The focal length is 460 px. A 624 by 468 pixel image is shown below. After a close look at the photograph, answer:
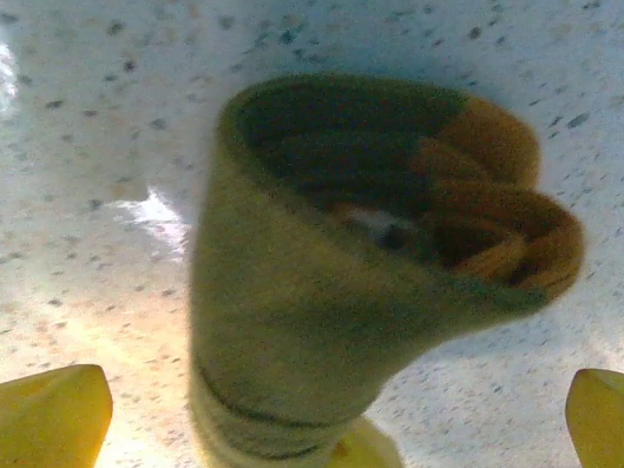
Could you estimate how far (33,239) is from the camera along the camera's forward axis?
111 mm

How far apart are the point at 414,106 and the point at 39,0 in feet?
0.235

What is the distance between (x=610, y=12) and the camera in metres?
0.096

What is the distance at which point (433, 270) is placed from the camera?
7.0 centimetres

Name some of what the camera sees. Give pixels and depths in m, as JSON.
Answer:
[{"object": "rolled green sock", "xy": [307, 295], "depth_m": 0.073}]

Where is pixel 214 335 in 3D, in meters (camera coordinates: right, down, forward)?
(-0.018, 0.019, 0.086)

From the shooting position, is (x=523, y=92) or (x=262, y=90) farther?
(x=523, y=92)

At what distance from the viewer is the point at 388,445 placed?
13.6 centimetres

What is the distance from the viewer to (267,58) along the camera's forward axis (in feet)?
0.300

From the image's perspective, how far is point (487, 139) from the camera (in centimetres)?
10.1

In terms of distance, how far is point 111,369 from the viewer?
14.8 cm

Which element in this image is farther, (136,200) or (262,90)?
(136,200)

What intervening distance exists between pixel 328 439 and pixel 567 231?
0.065 metres

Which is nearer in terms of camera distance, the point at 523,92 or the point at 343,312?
the point at 343,312

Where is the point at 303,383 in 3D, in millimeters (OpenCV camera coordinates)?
(-1, 27, 83)

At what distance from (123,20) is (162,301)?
76mm

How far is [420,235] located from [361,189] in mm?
17

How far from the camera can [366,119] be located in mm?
96
